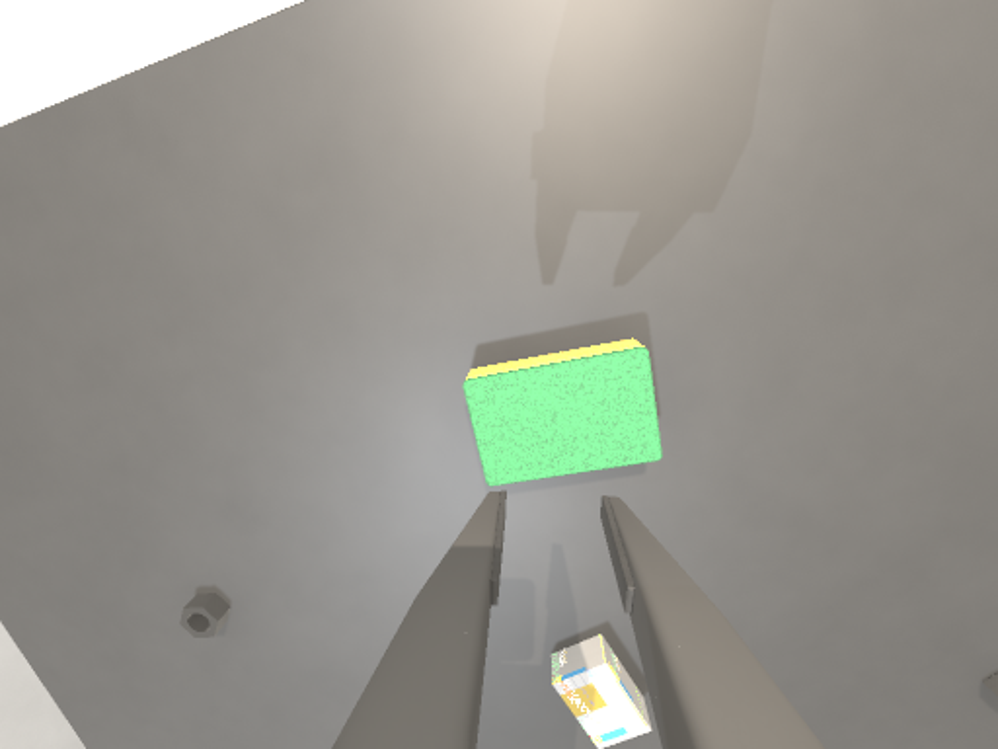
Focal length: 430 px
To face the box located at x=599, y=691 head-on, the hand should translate 4.1 cm to the right and 19.6 cm down.
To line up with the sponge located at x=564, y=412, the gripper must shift right.
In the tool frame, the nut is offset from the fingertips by 24.1 cm to the left, 18.0 cm down and 10.8 cm forward.
